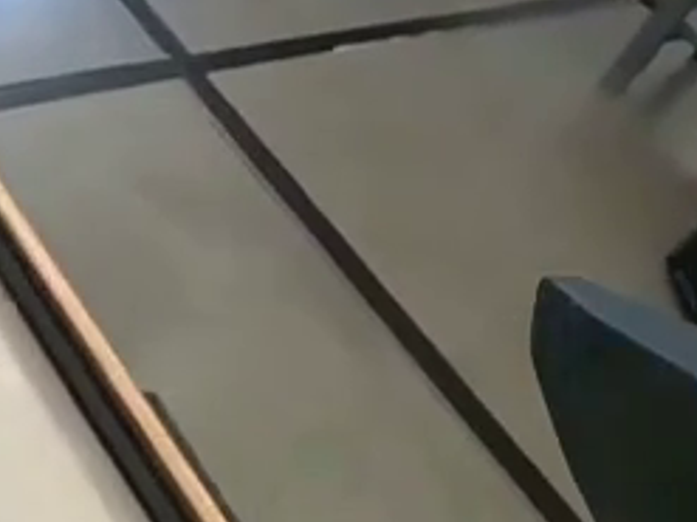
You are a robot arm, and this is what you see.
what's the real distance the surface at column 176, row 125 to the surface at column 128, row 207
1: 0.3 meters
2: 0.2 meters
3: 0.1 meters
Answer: 1
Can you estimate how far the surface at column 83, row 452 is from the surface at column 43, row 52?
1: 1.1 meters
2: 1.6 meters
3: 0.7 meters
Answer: 2
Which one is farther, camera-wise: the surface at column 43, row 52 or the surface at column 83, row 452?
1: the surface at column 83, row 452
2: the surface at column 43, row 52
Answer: 2
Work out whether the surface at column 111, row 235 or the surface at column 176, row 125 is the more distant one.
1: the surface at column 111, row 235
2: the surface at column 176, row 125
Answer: 2
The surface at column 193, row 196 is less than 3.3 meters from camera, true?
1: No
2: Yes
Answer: 2
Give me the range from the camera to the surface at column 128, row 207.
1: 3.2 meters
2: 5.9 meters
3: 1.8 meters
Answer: 3
